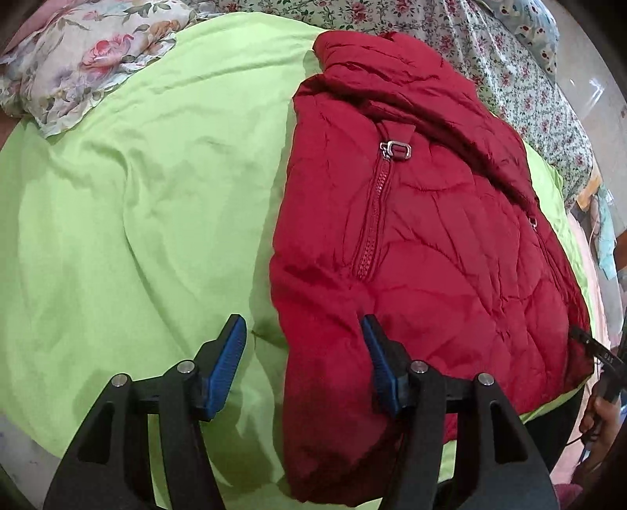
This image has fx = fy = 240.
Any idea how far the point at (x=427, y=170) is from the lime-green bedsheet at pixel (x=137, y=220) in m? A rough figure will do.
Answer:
0.26 meters
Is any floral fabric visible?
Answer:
Yes, there is floral fabric near the top of the picture.
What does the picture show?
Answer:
A red padded garment lies on a lime-green sheet among floral fabrics, with black gripper jaws in the foreground.
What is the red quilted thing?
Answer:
It looks like a padded jacket or vest.
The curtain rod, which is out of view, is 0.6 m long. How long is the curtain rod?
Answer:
0.6 m long.
